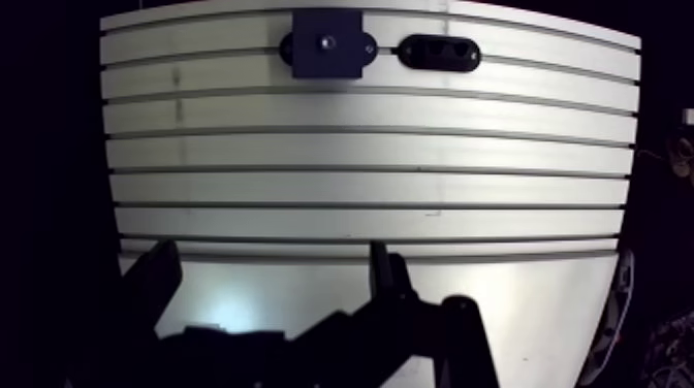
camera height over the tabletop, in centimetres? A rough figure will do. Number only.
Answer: 50
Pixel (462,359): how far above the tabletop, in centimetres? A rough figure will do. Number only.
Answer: 42
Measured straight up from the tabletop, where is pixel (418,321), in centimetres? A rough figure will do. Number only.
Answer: 39
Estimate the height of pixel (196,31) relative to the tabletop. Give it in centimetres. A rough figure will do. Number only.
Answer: 0
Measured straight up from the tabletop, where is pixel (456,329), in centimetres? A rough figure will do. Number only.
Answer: 40
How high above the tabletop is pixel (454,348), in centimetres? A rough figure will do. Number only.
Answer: 41
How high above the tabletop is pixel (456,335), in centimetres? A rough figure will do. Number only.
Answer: 41
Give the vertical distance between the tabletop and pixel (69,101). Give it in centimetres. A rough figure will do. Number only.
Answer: 0
